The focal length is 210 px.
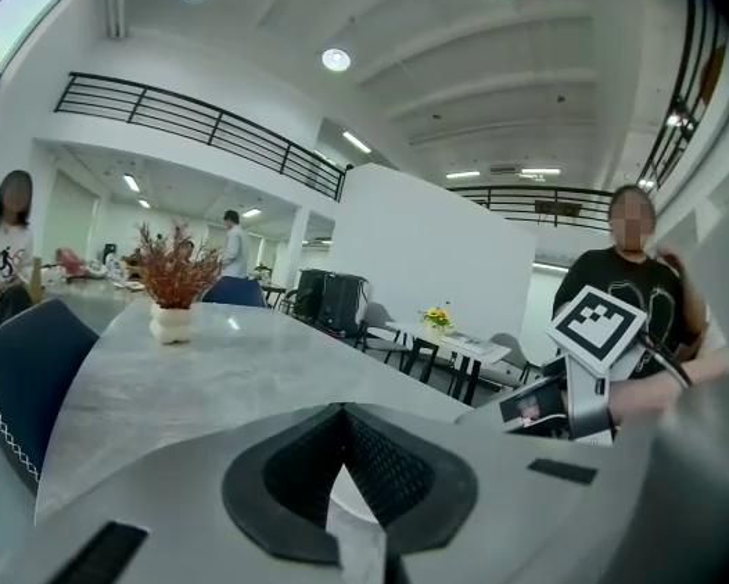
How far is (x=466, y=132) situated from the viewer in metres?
4.93

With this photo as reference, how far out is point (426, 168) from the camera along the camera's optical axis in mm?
6899

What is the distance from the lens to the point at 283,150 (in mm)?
3787

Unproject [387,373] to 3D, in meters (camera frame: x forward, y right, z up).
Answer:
(0.543, 0.064, -0.219)

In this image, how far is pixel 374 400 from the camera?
0.39 meters

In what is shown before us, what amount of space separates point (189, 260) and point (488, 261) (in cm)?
307.7

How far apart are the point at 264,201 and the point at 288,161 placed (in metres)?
1.03

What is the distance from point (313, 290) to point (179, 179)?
11.814ft

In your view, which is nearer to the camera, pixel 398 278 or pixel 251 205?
pixel 398 278

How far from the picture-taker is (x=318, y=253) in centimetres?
651.8

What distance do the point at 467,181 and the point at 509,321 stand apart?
6320mm

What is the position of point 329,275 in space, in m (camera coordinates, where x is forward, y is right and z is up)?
(3.625, -0.613, 0.295)

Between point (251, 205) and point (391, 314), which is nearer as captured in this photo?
point (391, 314)

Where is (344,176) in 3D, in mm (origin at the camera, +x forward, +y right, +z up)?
(4758, -438, 2803)

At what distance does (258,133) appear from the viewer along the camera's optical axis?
10.962 feet

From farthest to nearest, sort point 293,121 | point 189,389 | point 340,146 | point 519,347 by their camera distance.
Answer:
1. point 340,146
2. point 293,121
3. point 519,347
4. point 189,389

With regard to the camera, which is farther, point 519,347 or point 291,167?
point 291,167

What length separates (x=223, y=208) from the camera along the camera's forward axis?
4.49 m

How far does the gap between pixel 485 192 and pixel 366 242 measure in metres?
3.40

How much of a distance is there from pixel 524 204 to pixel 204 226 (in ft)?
26.64

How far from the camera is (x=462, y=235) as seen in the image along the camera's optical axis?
2.90 m

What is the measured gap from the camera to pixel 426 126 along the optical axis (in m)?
5.26

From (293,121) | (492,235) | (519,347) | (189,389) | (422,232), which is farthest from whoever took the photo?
(293,121)
